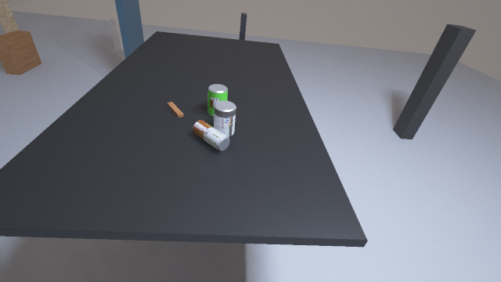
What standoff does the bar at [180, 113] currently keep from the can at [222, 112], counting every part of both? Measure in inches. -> 5.7 in
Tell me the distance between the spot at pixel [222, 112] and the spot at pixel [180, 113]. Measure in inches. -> 8.8 in
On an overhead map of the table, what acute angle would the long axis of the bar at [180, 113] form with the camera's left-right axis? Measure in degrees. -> 53 deg
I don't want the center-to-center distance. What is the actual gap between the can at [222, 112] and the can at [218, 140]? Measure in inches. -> 0.4 in
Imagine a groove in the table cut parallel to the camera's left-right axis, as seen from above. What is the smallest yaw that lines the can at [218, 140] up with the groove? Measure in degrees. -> 42 deg
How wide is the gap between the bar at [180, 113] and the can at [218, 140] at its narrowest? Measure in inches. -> 4.8 in
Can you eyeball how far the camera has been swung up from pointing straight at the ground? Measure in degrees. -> 55 deg
